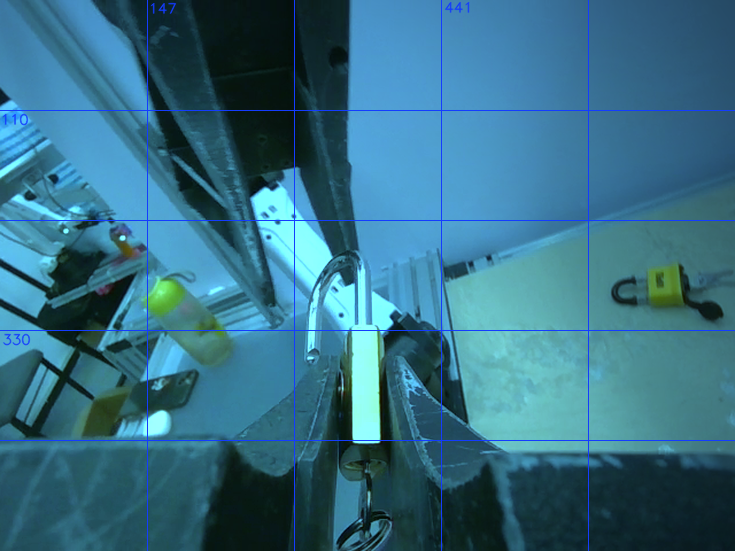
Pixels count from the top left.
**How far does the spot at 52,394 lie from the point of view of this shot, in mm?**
2567

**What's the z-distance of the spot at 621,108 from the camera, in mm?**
663

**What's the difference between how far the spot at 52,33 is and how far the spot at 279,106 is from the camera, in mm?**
378

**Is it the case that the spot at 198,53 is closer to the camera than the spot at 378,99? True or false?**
true

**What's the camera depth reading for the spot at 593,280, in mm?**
639

